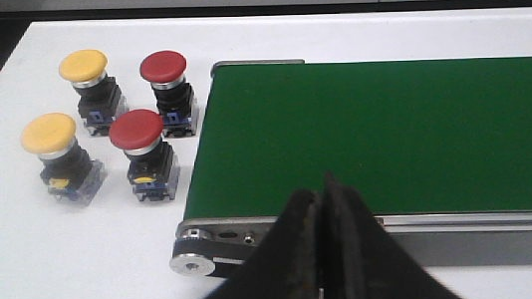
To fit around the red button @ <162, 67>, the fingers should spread 3.8 cm.
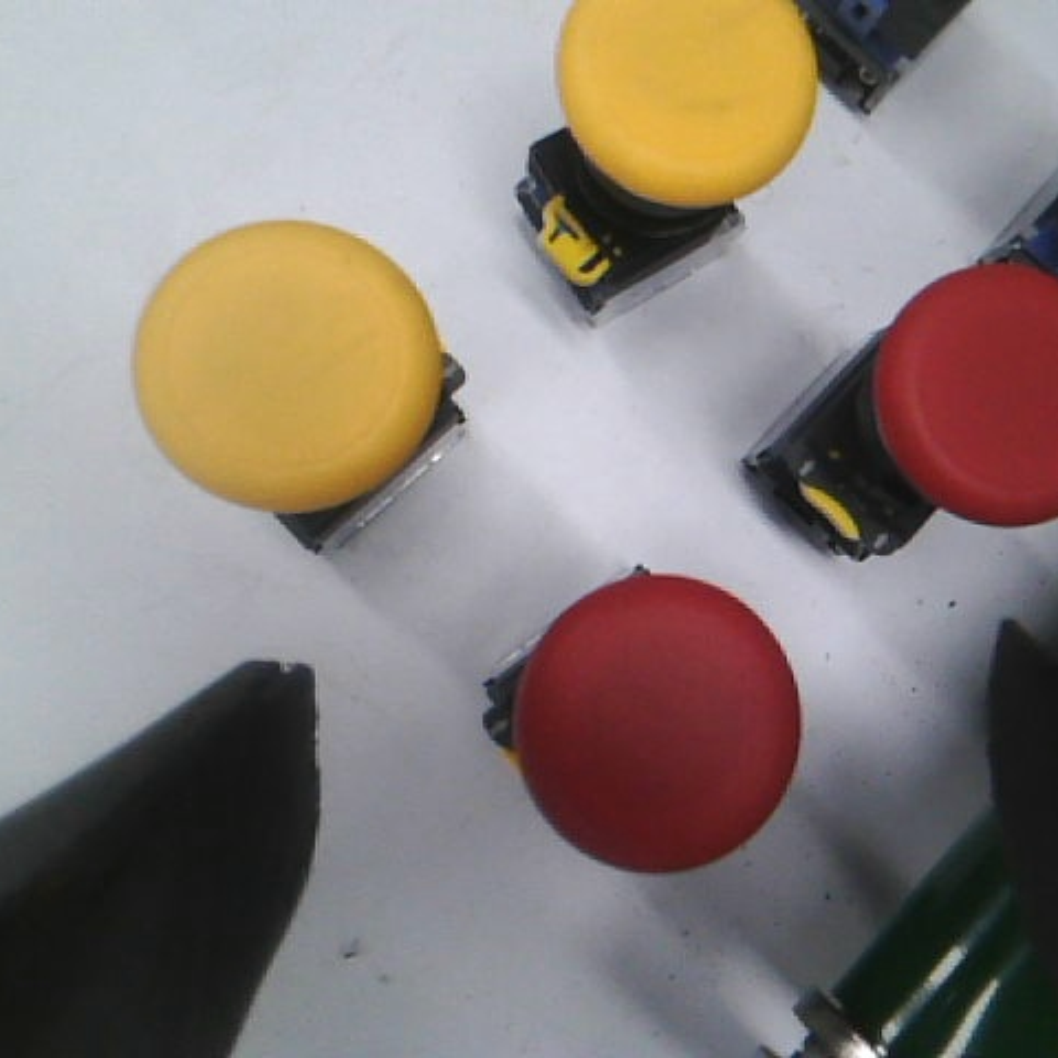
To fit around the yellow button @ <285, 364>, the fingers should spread 3.8 cm.
